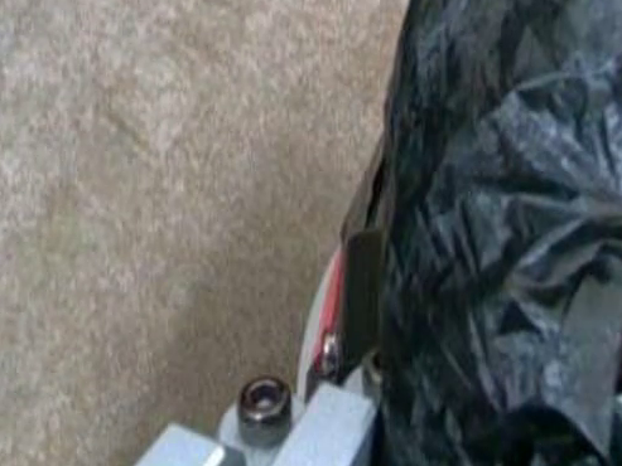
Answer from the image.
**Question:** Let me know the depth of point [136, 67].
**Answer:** 17.4 inches, roughly.

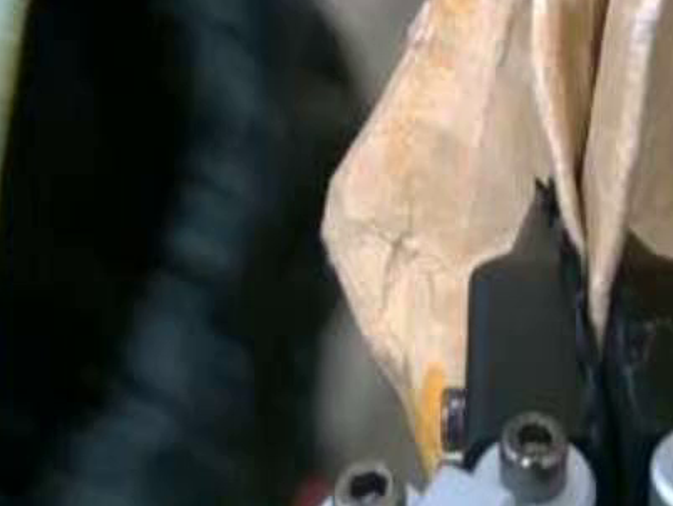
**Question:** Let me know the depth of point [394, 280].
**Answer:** 6.3 inches, roughly.

